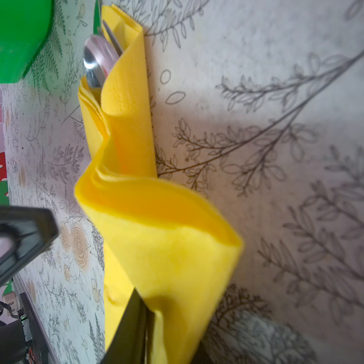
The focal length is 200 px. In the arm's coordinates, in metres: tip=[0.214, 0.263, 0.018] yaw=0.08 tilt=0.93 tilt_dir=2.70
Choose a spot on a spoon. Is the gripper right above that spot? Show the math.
Spoon: pixel (96, 60)
Where the gripper would land: (168, 287)
Gap right in the picture ≈ -0.023 m
Gap up in the picture ≈ 0.101 m
Picture right, in the arm's axes = (cos(yaw), sin(yaw)) = (cos(0.08), sin(0.08)) = (0.997, 0.080)
Picture up, in the arm's axes = (-sin(yaw), cos(yaw)) = (-0.080, 0.997)
Move = gap right * picture right + gap up * picture up = -0.023 * (0.997, 0.080) + 0.101 * (-0.080, 0.997) = (-0.031, 0.099) m
Target = tip + move = (0.214, 0.263) + (-0.031, 0.099) = (0.183, 0.362) m
Length of the move = sqrt((-0.031)^2 + 0.099^2) = 0.104 m
Lined up (within 0.02 m)? 0.104 >= 0.02, so no
